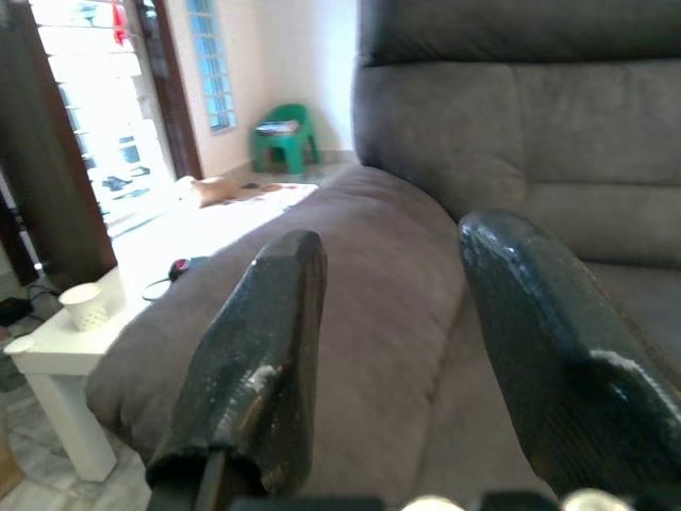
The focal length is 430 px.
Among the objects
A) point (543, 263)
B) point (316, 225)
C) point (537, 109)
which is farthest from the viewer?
point (537, 109)

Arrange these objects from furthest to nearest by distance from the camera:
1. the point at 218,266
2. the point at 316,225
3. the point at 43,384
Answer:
the point at 43,384 → the point at 316,225 → the point at 218,266

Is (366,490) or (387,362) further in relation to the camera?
(387,362)

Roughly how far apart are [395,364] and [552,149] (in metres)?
0.466

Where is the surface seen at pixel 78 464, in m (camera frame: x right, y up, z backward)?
(-0.510, -0.426, -0.841)

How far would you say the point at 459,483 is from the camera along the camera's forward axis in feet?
1.138

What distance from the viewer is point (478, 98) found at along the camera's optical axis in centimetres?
67.6

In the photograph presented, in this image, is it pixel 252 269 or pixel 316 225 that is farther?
pixel 316 225

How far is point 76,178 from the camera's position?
900 millimetres

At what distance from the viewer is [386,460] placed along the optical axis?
0.311 metres

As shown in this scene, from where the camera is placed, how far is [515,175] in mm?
663

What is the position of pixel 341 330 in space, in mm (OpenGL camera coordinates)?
(3, -68, -358)

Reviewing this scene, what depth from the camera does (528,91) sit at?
0.657m

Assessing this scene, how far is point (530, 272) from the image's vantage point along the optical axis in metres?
0.067

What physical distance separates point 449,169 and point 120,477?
2.873 feet

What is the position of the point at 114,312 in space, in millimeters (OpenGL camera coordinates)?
(-416, -119, -798)

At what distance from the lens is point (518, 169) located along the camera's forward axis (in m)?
0.661

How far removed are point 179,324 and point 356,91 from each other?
592mm

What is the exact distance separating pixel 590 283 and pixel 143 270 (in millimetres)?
990

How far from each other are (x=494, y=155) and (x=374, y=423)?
0.496 meters

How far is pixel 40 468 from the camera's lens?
901mm

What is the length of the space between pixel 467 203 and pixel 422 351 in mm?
348
